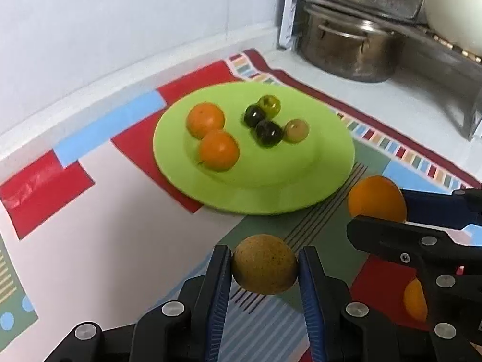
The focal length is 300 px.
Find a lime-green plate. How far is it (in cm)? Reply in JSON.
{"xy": [171, 146], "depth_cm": 29.7}
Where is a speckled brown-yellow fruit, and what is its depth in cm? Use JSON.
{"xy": [265, 263], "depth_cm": 10.9}
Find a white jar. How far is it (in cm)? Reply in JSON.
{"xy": [466, 12], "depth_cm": 29.5}
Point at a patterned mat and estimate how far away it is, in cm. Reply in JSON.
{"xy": [42, 285], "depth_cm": 18.9}
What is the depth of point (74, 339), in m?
0.059
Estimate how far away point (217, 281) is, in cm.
9.8
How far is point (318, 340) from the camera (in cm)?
7.3
